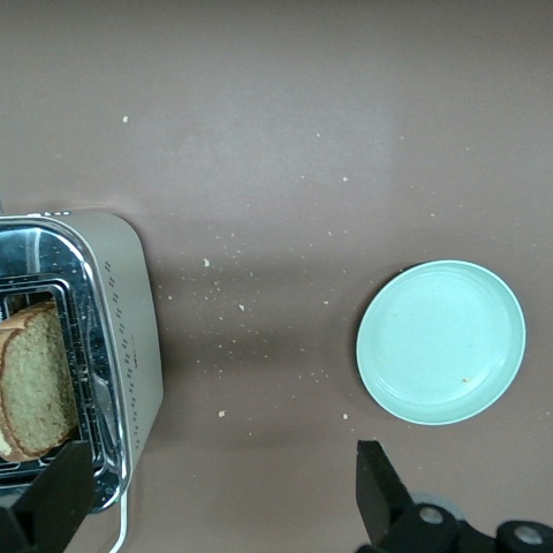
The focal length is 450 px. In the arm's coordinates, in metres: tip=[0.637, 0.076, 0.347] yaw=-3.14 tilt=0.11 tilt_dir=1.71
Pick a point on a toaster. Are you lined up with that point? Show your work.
Toaster: at (1, 262)
Where the gripper would land: (240, 273)
Offset right in the image ~ -0.169 m
Offset up in the image ~ 0.047 m
Image right, in the arm's axes = (cos(yaw), sin(yaw)) = (cos(-3.14), sin(-3.14)) = (-1.000, -0.002)
Image up, in the arm's axes = (-sin(yaw), cos(yaw)) = (0.002, -1.000)
Move = offset right * image right + offset up * image up = -0.169 * (-1.000, -0.002) + 0.047 * (0.002, -1.000) = (0.169, -0.047) m
Target = tip + move = (0.637, 0.076) + (0.169, -0.047) = (0.806, 0.029) m
Distance to move = sqrt(0.169**2 + (-0.047)**2) = 0.175 m
Lined up (within 0.02 m)? 0.175 >= 0.02, so no
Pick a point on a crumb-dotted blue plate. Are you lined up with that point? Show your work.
Crumb-dotted blue plate: at (441, 333)
Where the gripper would land: (240, 273)
Offset right in the image ~ 0.236 m
Offset up in the image ~ -0.077 m
Image right, in the arm's axes = (cos(yaw), sin(yaw)) = (cos(-3.14), sin(-3.14)) = (-1.000, -0.002)
Image up, in the arm's axes = (-sin(yaw), cos(yaw)) = (0.002, -1.000)
Move = offset right * image right + offset up * image up = 0.236 * (-1.000, -0.002) + (-0.077) * (0.002, -1.000) = (-0.236, 0.077) m
Target = tip + move = (0.637, 0.076) + (-0.236, 0.077) = (0.401, 0.153) m
Distance to move = sqrt((-0.236)**2 + 0.077**2) = 0.248 m
Lined up (within 0.02 m)? 0.248 >= 0.02, so no
